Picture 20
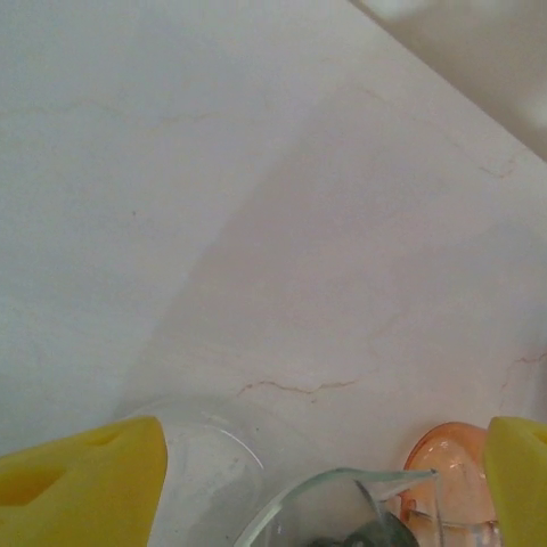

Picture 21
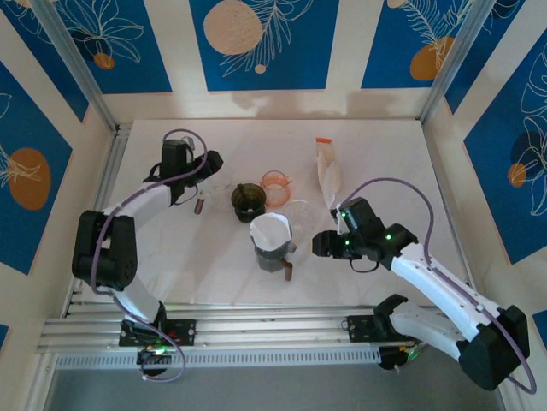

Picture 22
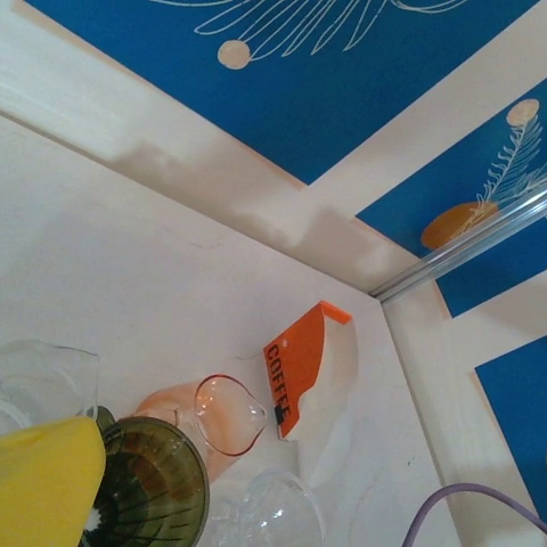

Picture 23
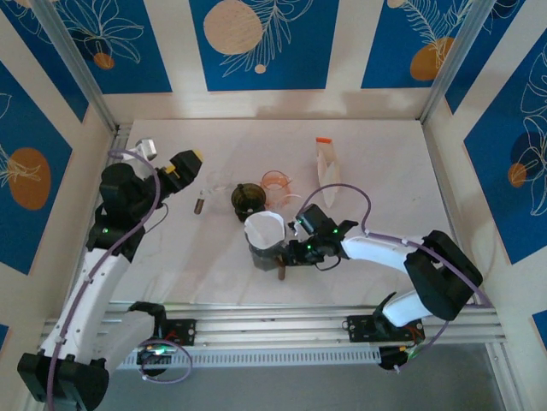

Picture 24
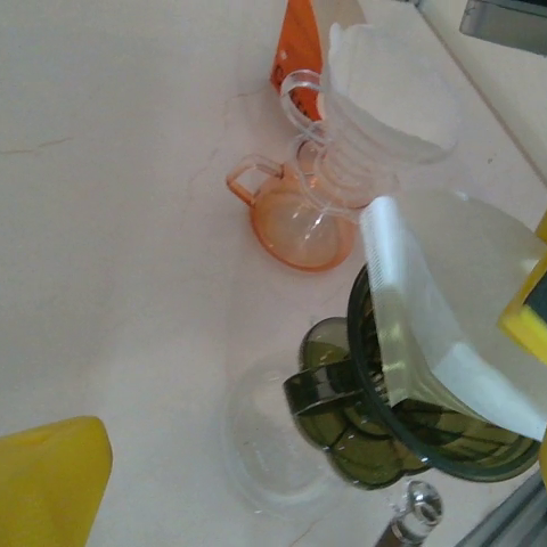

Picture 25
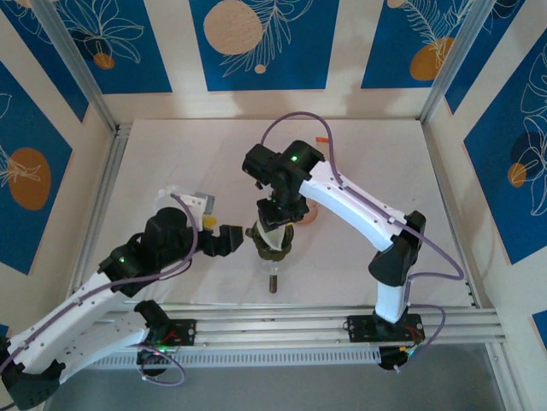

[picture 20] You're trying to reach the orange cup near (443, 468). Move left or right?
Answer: right
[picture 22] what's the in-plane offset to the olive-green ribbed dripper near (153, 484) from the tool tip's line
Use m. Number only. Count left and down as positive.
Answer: 0.129, 0.221
